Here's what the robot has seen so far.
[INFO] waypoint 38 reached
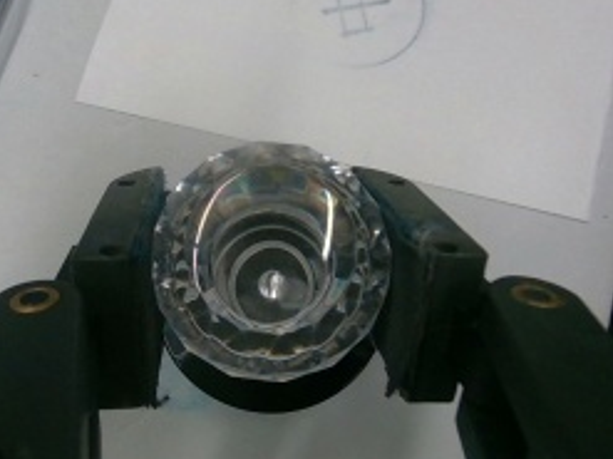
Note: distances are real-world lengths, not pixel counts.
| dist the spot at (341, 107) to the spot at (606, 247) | 3.1 inches |
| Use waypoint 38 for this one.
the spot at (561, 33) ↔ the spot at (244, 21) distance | 3.6 inches |
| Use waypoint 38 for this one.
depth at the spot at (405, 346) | 3.6 inches |
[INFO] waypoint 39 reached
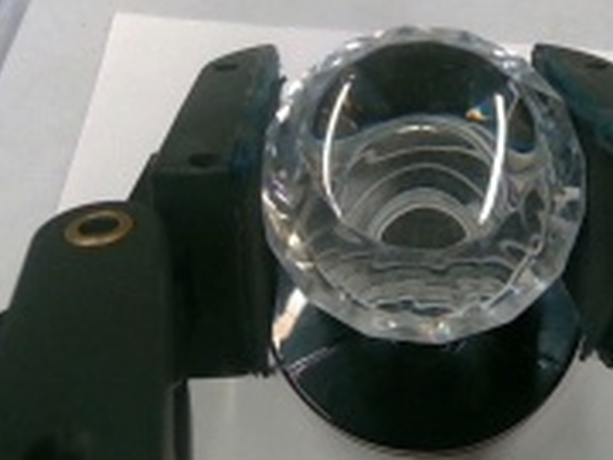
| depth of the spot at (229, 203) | 3.2 inches |
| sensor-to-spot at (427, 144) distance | 4.0 inches |
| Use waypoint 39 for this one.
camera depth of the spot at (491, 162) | 3.9 inches |
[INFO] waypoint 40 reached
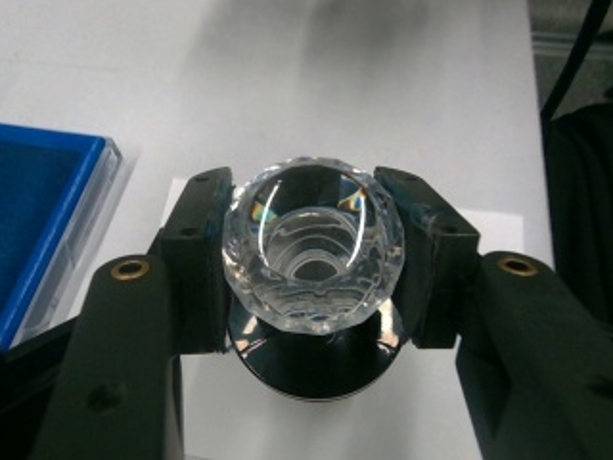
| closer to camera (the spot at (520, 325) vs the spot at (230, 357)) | the spot at (520, 325) |
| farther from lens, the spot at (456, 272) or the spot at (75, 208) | the spot at (75, 208) |
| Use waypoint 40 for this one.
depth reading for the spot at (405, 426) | 5.5 inches |
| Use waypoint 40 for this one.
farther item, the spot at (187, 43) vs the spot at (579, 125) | the spot at (579, 125) |
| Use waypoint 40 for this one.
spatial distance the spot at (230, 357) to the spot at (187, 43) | 6.7 inches |
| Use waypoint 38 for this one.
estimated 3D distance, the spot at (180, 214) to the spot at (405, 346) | 1.8 inches |
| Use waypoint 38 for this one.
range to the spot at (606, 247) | 6.0 inches |
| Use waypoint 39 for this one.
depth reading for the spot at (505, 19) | 5.9 inches |
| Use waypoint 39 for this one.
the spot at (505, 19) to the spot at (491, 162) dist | 2.5 inches |
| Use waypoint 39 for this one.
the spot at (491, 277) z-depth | 3.6 inches |
